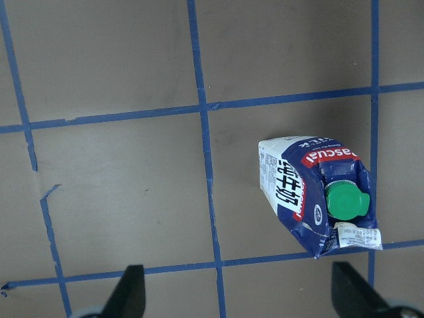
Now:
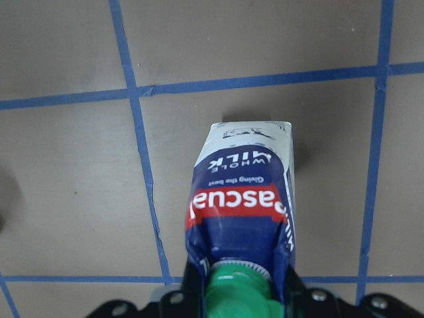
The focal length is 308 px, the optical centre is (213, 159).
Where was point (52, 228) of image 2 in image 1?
[120, 225]
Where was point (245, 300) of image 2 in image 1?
moved
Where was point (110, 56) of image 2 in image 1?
[188, 81]
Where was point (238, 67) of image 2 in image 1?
[281, 88]
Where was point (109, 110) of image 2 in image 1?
[183, 122]
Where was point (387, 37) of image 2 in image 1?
[376, 68]
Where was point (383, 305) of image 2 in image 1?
on the gripper
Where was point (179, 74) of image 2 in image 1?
[238, 94]
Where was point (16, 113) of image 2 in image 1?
[106, 125]
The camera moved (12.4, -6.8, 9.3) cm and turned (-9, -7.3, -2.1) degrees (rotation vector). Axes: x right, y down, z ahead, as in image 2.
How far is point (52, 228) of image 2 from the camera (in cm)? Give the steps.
In image 1: (120, 225)
Lens distortion: small
Corrected for the turn = (120, 225) rotated by (9, 7.3, 2.1) degrees = (162, 172)
Shift in x = 162 − 52 = 110 px
Pixels from centre = 162 − 213 = -51 px
Depth = (focal length × move right − pixels from centre × move ahead) / shift = (308 × 12.4 − (-51) × 9.3) / 110 = (3819.2 − (-474.3)) / 110 = 4293.5 / 110 = 39.0 cm
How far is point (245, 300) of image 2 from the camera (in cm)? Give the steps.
In image 1: it moved, so can't triangulate
Depth ≈ 12.0 cm
